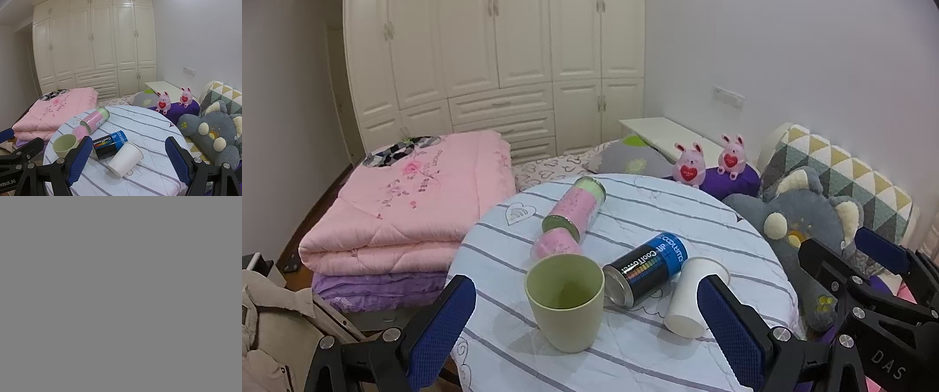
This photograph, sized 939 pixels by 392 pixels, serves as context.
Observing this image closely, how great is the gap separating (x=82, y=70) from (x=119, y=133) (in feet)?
6.003

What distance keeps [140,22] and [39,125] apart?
2.180 metres

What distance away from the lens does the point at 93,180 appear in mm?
241

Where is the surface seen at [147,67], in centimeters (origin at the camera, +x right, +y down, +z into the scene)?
(50.0, -59.2, 210.7)

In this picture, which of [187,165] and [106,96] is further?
[106,96]

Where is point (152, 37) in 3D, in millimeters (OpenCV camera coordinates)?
(582, -1181, 1888)

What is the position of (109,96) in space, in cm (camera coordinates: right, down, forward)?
(-21.6, -3.8, 217.9)

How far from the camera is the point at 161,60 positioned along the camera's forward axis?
1888 mm

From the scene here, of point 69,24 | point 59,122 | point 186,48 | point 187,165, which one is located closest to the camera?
point 187,165

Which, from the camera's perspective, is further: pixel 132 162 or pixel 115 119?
pixel 115 119

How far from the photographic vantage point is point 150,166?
0.896 ft

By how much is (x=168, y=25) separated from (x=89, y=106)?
5.425ft

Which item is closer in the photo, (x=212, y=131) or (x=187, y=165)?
(x=187, y=165)

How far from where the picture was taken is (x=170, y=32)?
140.3 cm

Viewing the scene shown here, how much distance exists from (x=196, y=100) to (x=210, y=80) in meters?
0.296

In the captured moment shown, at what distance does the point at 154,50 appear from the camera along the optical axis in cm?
199.8

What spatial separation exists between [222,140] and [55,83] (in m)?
2.416

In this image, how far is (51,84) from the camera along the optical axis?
1875 mm

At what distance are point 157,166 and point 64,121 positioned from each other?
814 millimetres

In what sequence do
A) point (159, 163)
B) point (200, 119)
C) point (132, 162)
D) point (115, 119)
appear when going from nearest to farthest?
point (132, 162) < point (159, 163) < point (115, 119) < point (200, 119)

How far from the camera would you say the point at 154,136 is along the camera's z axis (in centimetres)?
38.8

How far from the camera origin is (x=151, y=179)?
23.2 centimetres

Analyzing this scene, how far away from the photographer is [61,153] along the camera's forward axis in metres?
0.230
